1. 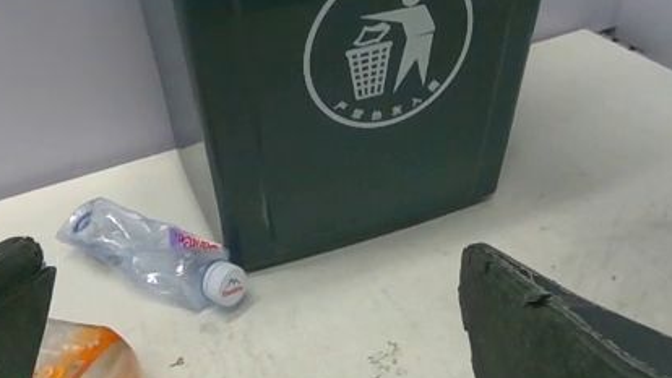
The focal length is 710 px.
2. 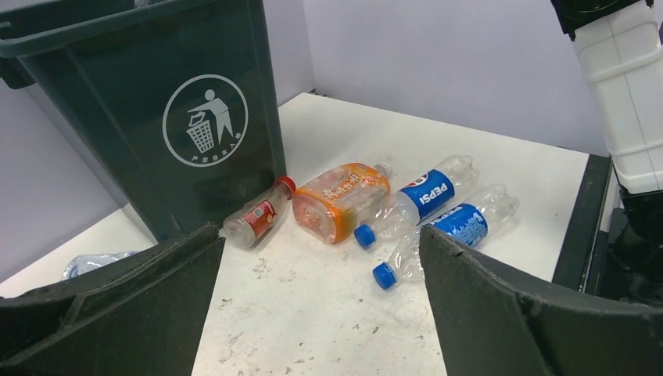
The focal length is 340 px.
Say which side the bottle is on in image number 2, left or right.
right

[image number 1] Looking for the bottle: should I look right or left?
left

